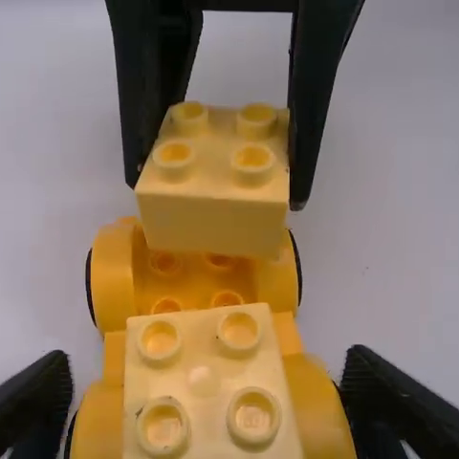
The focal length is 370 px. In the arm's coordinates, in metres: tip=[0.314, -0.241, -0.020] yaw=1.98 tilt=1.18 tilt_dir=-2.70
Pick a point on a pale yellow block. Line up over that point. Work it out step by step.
Pale yellow block: pixel (206, 380)
Where the gripper would land: (208, 368)
Error right in the picture ~ 0.002 m
Error up in the picture ~ -0.011 m
Picture right, in the arm's axes = (cos(yaw), sin(yaw)) = (cos(1.98), sin(1.98)) = (-0.398, 0.917)
Picture up, in the arm's axes = (-sin(yaw), cos(yaw)) = (-0.917, -0.398)
Move = error right * picture right + error up * picture up = 0.002 * (-0.398, 0.917) + (-0.011) * (-0.917, -0.398) = (0.009, 0.006) m
New position = tip + move = (0.314, -0.241) + (0.009, 0.006) = (0.323, -0.235) m
Distance to move = sqrt(0.009**2 + 0.006**2) = 0.011 m
Lined up before the move (within 0.02 m)? 0.011 < 0.02, so yes
